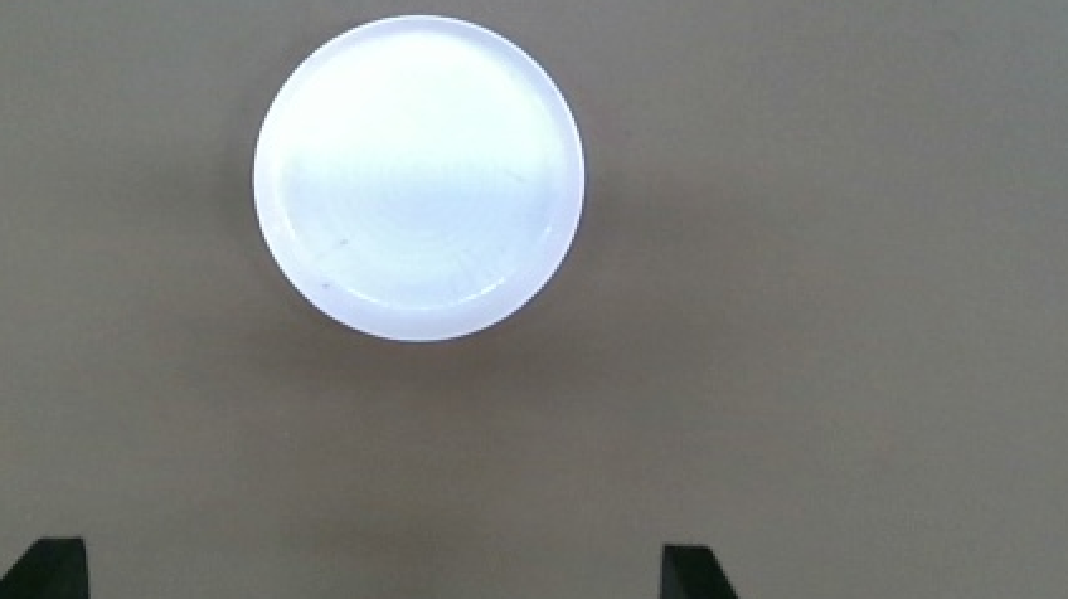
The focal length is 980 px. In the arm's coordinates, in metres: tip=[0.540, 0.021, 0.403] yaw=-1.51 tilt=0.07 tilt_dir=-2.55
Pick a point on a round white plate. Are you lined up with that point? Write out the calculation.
Round white plate: pixel (416, 177)
Where the gripper would land: (396, 194)
Offset right in the picture ≈ 0.012 m
Offset up in the picture ≈ 0.009 m
Picture right, in the arm's axes = (cos(yaw), sin(yaw)) = (cos(-1.51), sin(-1.51)) = (0.061, -0.998)
Picture up, in the arm's axes = (-sin(yaw), cos(yaw)) = (0.998, 0.061)
Move = offset right × picture right + offset up × picture up = 0.012 × (0.061, -0.998) + 0.009 × (0.998, 0.061) = (0.010, -0.011) m
Target = tip + move = (0.540, 0.021) + (0.010, -0.011) = (0.550, 0.010) m
Length of the move = √(0.010² + (-0.011)²) = 0.015 m
Lined up (within 0.02 m)? 0.015 < 0.02, so yes
